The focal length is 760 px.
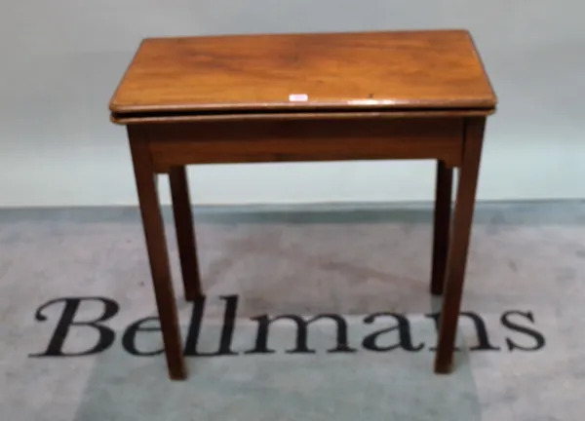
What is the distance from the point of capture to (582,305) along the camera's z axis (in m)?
1.63

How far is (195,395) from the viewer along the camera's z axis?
144cm

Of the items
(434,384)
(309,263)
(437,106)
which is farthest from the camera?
(309,263)

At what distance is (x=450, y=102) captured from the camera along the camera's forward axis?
3.77 feet

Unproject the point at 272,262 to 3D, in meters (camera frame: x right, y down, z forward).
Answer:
(-0.05, 0.12, 1.80)

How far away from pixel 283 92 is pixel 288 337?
596 mm

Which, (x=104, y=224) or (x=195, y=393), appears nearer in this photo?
(x=195, y=393)

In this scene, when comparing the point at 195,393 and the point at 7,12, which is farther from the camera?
the point at 7,12

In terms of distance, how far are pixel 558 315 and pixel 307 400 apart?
581mm

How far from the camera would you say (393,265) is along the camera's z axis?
5.83ft

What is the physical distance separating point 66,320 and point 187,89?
693mm

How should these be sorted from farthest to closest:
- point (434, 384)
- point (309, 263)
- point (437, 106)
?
point (309, 263)
point (434, 384)
point (437, 106)

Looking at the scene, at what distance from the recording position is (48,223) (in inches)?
78.8

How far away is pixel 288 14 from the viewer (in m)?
1.80

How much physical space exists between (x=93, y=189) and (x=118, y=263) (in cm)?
32

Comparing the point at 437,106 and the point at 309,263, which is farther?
the point at 309,263

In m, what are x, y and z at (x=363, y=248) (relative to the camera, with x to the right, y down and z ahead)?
(0.17, 0.09, 1.84)

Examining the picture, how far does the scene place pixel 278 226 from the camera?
6.36ft

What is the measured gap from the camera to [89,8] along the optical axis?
1814mm

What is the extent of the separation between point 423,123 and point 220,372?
2.13ft

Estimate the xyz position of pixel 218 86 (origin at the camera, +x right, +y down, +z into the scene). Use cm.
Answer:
(-12, -20, 122)

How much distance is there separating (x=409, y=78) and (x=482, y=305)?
0.63 m

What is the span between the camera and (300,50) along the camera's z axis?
135 cm
